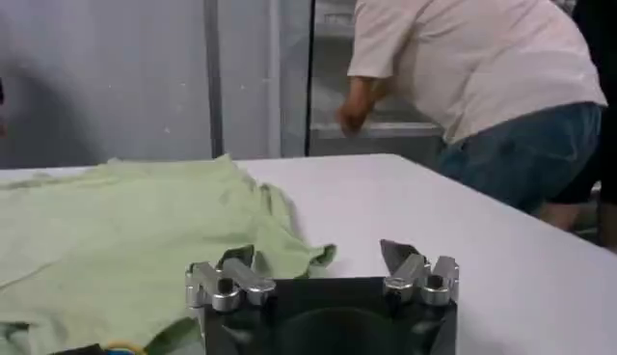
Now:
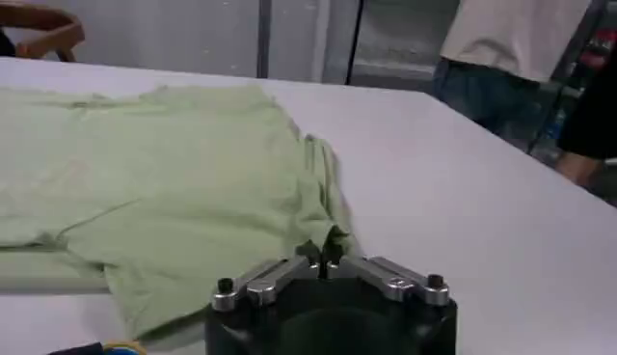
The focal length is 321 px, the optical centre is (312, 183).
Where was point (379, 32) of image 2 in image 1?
[332, 97]
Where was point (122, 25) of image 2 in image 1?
[60, 118]
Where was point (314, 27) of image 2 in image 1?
[267, 99]
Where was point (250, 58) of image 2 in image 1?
[204, 136]
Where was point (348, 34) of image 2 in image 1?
[301, 101]
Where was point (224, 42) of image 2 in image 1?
[174, 124]
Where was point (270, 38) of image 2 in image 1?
[223, 114]
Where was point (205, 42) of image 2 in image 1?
[154, 126]
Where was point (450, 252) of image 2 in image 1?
out of view
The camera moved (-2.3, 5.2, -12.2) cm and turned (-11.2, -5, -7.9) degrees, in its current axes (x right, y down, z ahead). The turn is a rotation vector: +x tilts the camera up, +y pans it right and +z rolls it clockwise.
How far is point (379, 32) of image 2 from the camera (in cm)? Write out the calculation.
Same point in image 1: (332, 97)
Lens distortion: small
With the camera's turn undone = (332, 97) rotated by (11.2, 5, 7.9) degrees = (380, 30)
Disparity in y = 30 - 32 = -2 px, too small to triangulate
Depth ≈ 163.9 cm
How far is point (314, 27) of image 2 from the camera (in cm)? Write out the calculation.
Same point in image 1: (267, 99)
Lens distortion: small
With the camera's turn undone = (267, 99) rotated by (11.2, 5, 7.9) degrees = (310, 24)
Disparity in x = 310 - 314 = -4 px, too small to triangulate
Depth ≈ 175.7 cm
